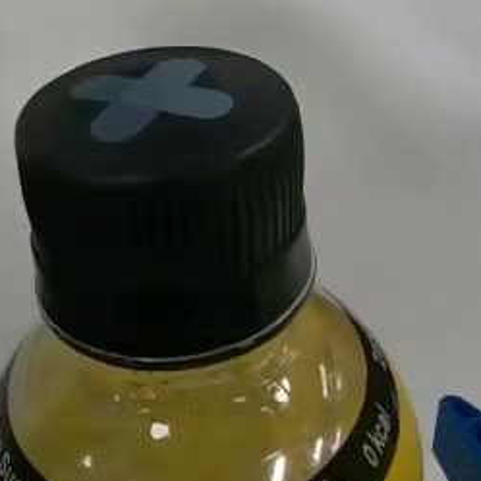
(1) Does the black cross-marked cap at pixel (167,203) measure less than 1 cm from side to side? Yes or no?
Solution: no
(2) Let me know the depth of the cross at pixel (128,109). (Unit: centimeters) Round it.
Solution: 8
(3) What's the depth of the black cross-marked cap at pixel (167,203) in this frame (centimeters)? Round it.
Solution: 7
